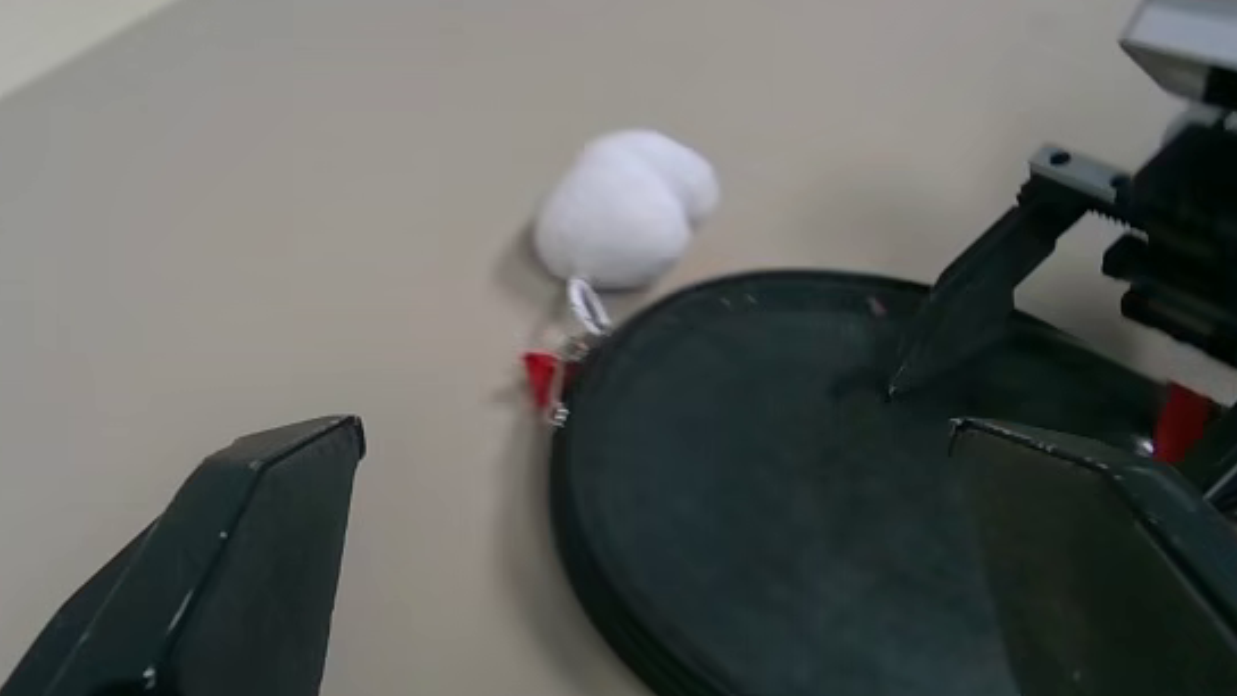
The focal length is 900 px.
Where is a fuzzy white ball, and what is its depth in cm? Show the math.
Pixel: (612, 228)
Endpoints: (578, 277), (674, 142)
Apparent span = √((674 − 578)² + (277 − 142)²) = 166 px
Real span ≈ 5.9 cm
Depth = focal length × real span / apparent span = 900 × 5.9 / 166 = 32.0 cm
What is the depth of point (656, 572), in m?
0.215
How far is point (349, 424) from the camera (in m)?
0.102
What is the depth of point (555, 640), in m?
0.220
